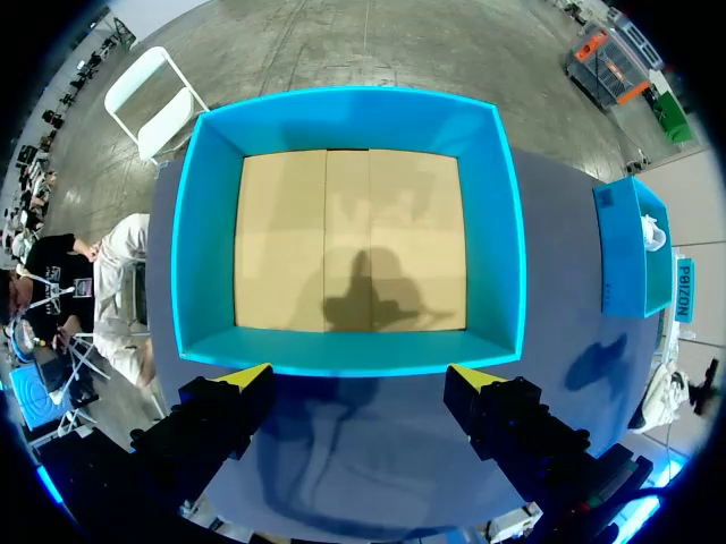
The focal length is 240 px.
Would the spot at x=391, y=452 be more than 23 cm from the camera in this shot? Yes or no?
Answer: yes
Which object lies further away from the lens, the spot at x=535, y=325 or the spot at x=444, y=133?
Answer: the spot at x=535, y=325
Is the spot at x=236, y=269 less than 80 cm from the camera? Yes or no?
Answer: yes
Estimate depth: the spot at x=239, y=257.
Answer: 33.7 cm
